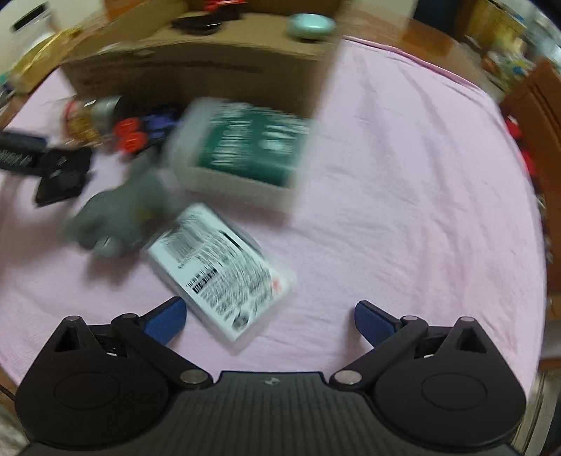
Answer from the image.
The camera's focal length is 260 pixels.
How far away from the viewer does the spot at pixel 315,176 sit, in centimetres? 18.0 centimetres.
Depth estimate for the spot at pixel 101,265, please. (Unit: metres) 0.154 metres.
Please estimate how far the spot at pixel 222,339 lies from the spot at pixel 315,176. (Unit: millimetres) 125 millimetres.
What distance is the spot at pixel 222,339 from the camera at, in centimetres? 14.3 centimetres.
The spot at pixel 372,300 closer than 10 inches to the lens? Yes.
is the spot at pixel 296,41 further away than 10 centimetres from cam Yes.
